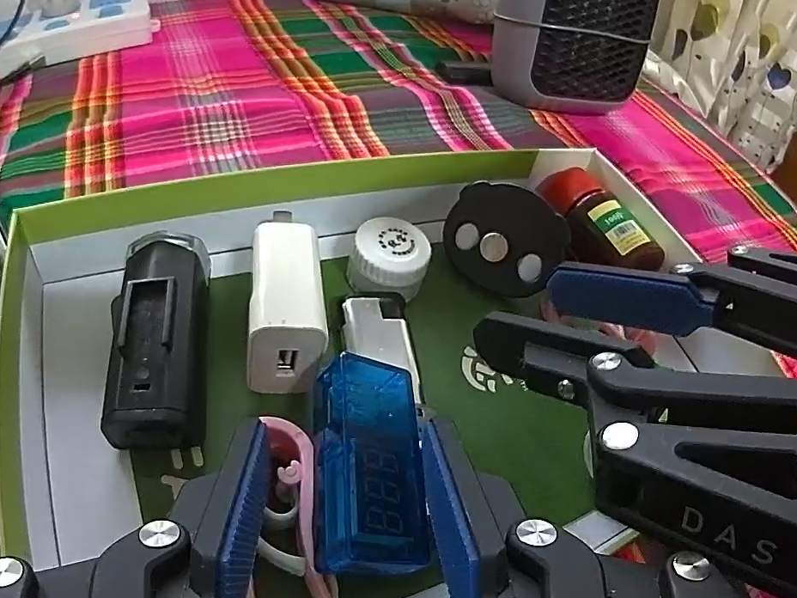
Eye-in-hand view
the shallow green-rimmed box depth from viewpoint (inches)	7
the white power strip depth from viewpoint (inches)	11
the grey fan heater depth from viewpoint (inches)	10
the white charger depth from viewpoint (inches)	5
the silver lighter depth from viewpoint (inches)	6
the pink clip depth from viewpoint (inches)	5
estimated depth of the white cap (inches)	7
